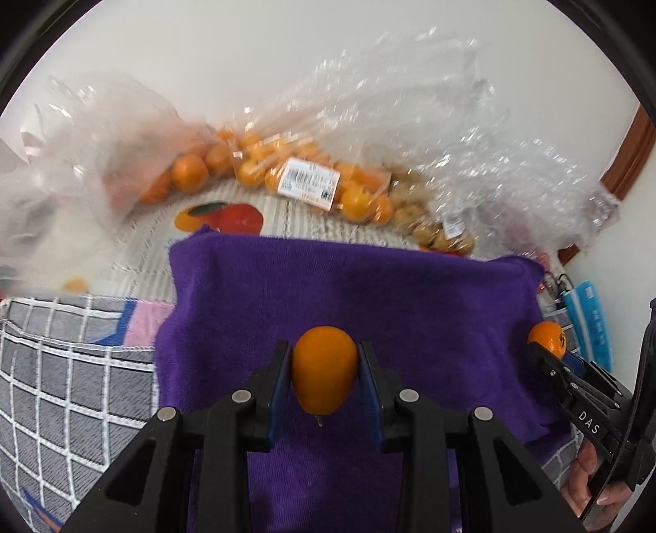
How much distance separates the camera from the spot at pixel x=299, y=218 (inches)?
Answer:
9.1 in
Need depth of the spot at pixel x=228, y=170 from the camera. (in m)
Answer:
0.234 m
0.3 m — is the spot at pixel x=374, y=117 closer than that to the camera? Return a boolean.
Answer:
true
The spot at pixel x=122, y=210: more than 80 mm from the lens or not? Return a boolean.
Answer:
true
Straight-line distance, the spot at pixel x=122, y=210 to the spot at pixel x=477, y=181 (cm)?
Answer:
34.1 cm
